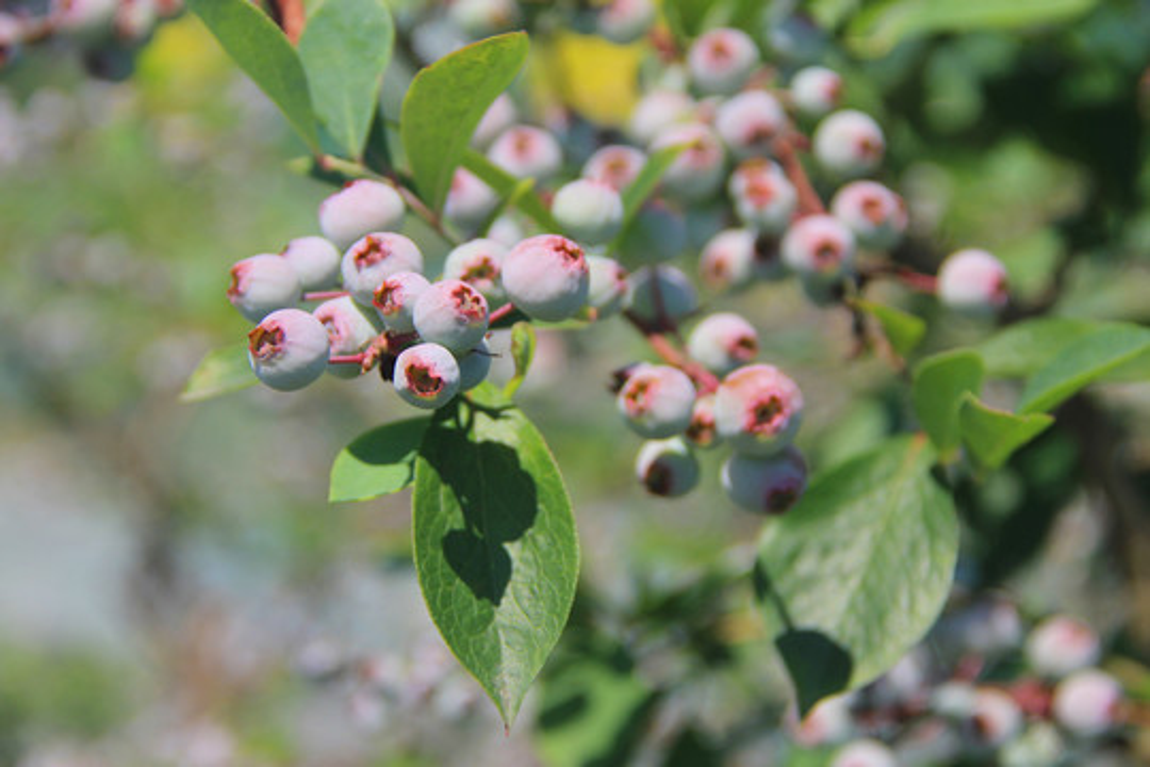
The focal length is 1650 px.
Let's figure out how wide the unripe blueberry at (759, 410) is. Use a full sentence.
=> The real width of the unripe blueberry at (759, 410) is roughly 0.5 inches.
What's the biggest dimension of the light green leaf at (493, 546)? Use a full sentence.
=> Measured end to end, the light green leaf at (493, 546) is approximately 1.6 inches.
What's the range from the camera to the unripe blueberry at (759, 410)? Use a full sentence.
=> The z-distance from the camera to the unripe blueberry at (759, 410) is 9.3 inches.
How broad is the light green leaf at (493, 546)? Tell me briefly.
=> The light green leaf at (493, 546) is roughly 0.8 inches across.
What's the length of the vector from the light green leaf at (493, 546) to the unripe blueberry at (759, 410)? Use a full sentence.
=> The 3D distance between the light green leaf at (493, 546) and the unripe blueberry at (759, 410) comes to 1.7 inches.
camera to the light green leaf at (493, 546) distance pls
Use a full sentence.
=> The camera sees the light green leaf at (493, 546) at a depth of 8.8 inches.
